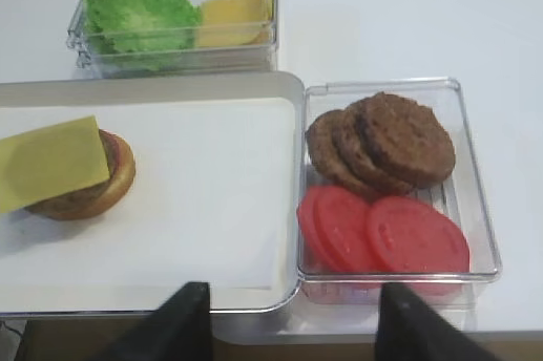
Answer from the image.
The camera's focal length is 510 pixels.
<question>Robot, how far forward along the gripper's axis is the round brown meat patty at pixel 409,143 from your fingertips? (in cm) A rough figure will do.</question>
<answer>Roughly 30 centimeters ahead of the tips.</answer>
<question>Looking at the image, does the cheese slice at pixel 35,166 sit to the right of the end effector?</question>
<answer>No.</answer>
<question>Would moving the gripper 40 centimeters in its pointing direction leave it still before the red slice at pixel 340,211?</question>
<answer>No.</answer>
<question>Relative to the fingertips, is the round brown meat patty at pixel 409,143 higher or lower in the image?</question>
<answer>The round brown meat patty at pixel 409,143 is higher in the image.</answer>
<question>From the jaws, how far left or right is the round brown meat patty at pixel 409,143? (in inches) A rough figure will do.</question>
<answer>That's 4 inches to the right.</answer>
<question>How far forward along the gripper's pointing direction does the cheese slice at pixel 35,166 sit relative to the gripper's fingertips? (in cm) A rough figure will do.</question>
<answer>Around 30 centimeters to go.</answer>
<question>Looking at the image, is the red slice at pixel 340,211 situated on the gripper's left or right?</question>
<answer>Right!</answer>
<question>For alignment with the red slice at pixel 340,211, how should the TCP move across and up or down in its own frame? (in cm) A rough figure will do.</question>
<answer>To center the red slice at pixel 340,211 on the tool axis, the gripper moves 3 centimeters to the right and 7 centimeters down.</answer>
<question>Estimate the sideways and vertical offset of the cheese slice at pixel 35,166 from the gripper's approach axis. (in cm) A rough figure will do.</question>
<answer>It's 21 centimeters to the left and 5 centimeters down.</answer>
